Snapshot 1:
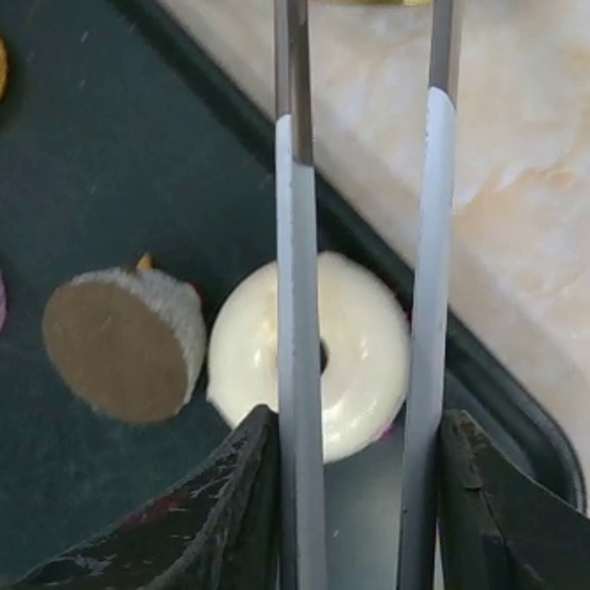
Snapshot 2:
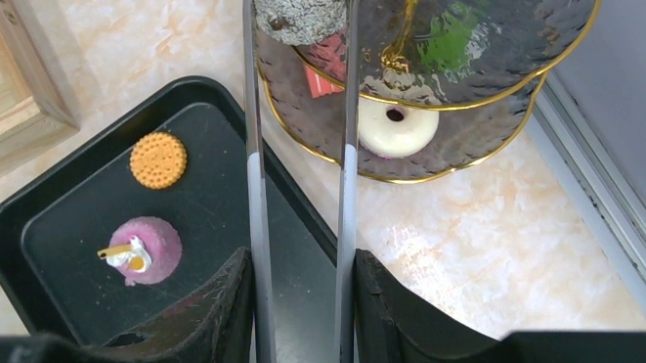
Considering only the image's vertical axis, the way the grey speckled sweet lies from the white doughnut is up.
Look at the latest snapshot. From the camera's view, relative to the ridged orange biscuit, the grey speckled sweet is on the right.
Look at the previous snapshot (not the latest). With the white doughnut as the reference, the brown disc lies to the left in the picture.
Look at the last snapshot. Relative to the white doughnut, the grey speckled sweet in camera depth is closer.
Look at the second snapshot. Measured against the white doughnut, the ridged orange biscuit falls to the left in the image.
